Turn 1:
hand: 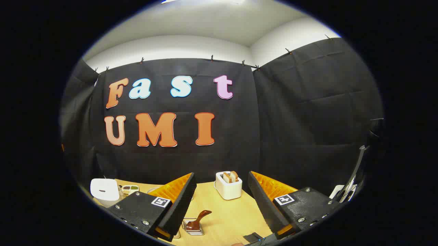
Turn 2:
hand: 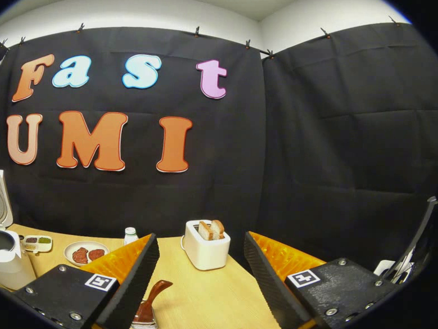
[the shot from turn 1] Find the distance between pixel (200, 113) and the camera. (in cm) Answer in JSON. {"result_cm": 89.6}
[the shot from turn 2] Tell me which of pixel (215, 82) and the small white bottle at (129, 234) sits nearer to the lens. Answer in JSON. {"result": "small white bottle at (129, 234)"}
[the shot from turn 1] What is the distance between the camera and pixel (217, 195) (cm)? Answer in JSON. {"result_cm": 59.3}
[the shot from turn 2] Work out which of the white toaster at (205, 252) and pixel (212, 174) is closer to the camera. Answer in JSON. {"result": "white toaster at (205, 252)"}
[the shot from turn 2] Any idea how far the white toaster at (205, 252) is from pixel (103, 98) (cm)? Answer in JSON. {"result_cm": 85.9}
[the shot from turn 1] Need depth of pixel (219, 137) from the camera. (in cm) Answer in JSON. {"result_cm": 94.0}
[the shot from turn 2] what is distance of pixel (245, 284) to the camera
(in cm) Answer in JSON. {"result_cm": 46.3}
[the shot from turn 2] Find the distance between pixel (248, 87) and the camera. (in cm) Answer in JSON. {"result_cm": 98.5}
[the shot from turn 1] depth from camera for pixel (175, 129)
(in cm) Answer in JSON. {"result_cm": 82.6}
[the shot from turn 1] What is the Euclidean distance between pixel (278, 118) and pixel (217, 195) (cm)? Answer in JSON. {"result_cm": 83.7}
